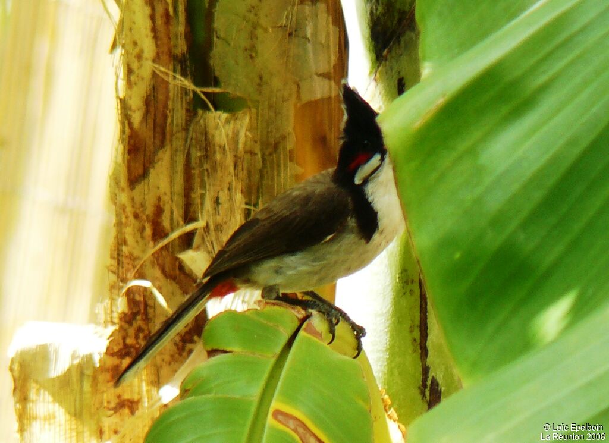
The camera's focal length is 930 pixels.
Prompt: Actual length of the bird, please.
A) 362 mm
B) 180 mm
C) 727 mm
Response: B

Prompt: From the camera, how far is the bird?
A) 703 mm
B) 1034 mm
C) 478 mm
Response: C

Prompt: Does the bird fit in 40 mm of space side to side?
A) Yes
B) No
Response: B

